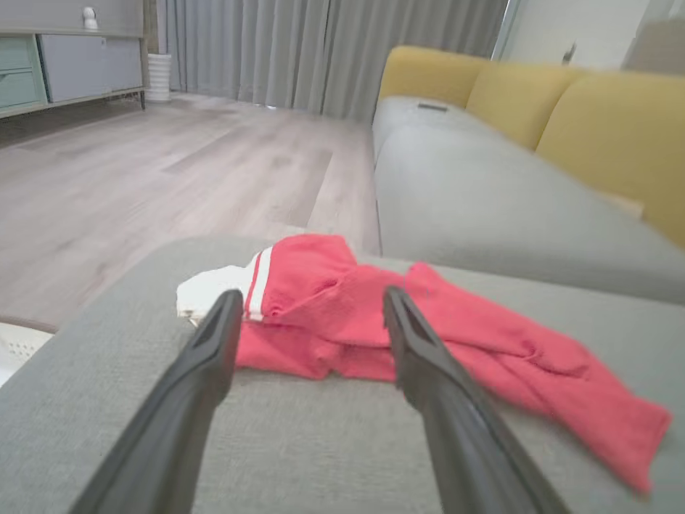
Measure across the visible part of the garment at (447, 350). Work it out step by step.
True span ≈ 36.3 cm
Opposite edges: (200, 274), (671, 420)
Apparent span = √((671 − 200)² + (420 − 274)²) = 493 px
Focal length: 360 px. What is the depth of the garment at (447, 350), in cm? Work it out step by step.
Depth = focal length × true span ÷ apparent span = 360 × 36.3 ÷ 493 = 26.5 cm
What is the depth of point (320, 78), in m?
3.339
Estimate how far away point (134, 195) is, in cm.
135.2
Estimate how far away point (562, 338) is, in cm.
30.0
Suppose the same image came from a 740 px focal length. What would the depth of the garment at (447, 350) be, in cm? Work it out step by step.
Depth = focal length × true span ÷ apparent span = 740 × 36.3 ÷ 493 = 54.5 cm
